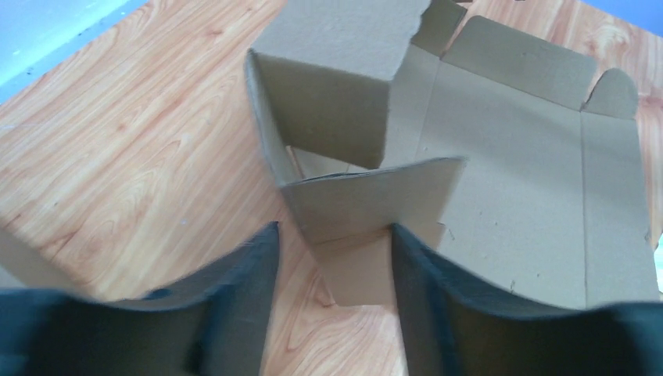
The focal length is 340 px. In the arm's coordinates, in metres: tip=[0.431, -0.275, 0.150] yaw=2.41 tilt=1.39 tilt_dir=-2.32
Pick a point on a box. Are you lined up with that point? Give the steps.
Box: at (468, 140)
Going straight down, the gripper lands at: (334, 230)
Gap right in the image ≈ 0.154 m
Gap up in the image ≈ 0.164 m
Image right, in the arm's axes = (cos(yaw), sin(yaw)) = (cos(2.41), sin(2.41)) = (-0.744, 0.668)
Image up, in the arm's axes = (-sin(yaw), cos(yaw)) = (-0.668, -0.744)
Move = gap right × image right + gap up × image up = 0.154 × (-0.744, 0.668) + 0.164 × (-0.668, -0.744) = (-0.224, -0.019) m
Goal = tip + move = (0.431, -0.275) + (-0.224, -0.019) = (0.207, -0.294) m
Length of the move = √((-0.224)² + (-0.019)²) = 0.225 m
Lined up (within 0.02 m)? 0.225 ≥ 0.02, so no
